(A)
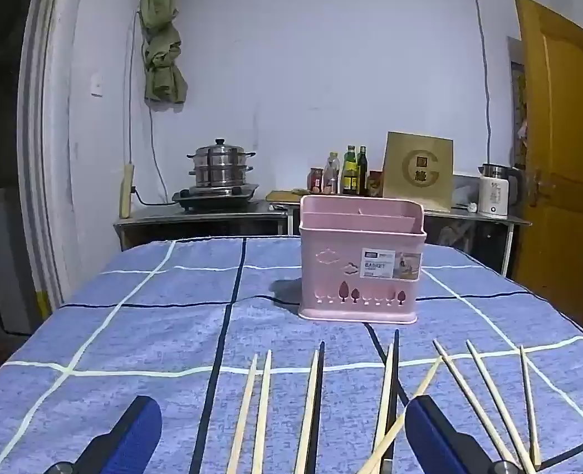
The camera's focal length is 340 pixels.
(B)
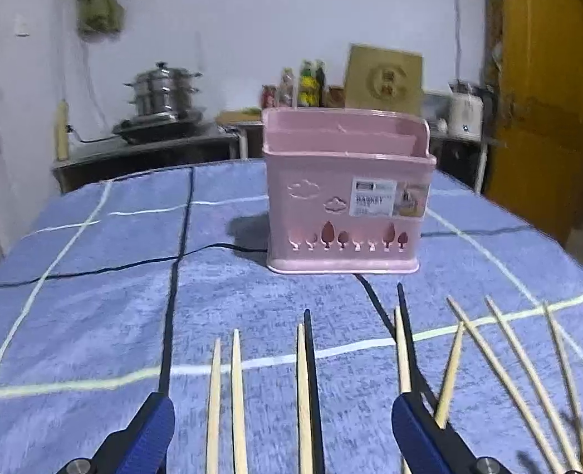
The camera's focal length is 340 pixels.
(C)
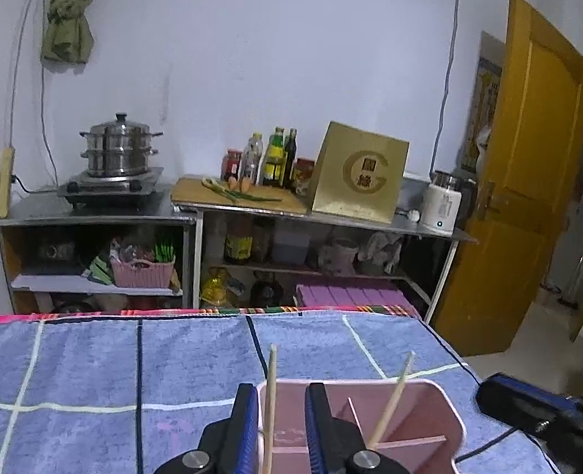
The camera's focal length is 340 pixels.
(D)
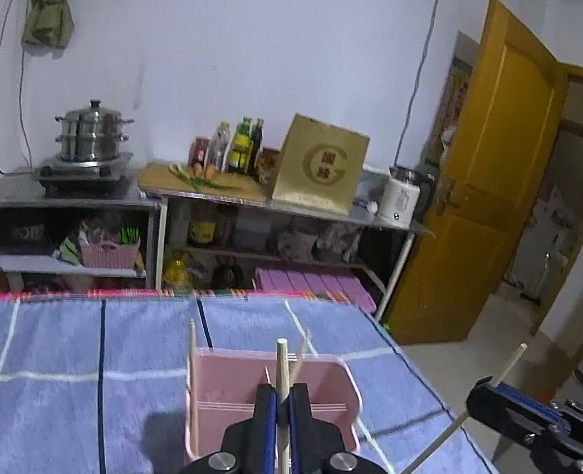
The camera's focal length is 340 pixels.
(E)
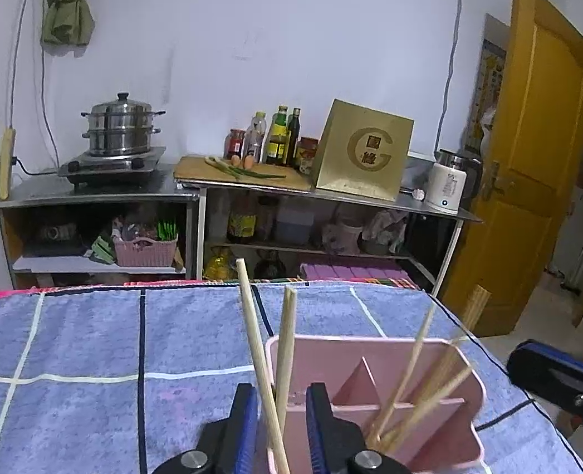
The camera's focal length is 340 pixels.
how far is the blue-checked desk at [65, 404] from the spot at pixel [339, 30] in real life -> 1611 mm
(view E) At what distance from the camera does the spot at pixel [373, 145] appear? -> 1101 mm
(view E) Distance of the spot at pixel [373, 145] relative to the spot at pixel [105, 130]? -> 893 mm
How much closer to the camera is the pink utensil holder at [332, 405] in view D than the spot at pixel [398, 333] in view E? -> 192 mm
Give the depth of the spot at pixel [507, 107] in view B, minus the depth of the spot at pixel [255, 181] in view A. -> -532 mm
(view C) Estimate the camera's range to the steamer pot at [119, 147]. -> 1043 mm
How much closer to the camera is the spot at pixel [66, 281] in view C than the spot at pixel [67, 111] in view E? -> 167 mm
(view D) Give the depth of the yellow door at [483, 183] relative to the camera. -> 1518 mm
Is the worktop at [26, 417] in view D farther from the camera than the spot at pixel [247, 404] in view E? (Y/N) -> Y
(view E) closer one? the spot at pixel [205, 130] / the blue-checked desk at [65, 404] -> the blue-checked desk at [65, 404]
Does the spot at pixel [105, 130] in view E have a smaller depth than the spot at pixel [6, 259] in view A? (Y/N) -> Y
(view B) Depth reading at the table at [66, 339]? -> 220 mm
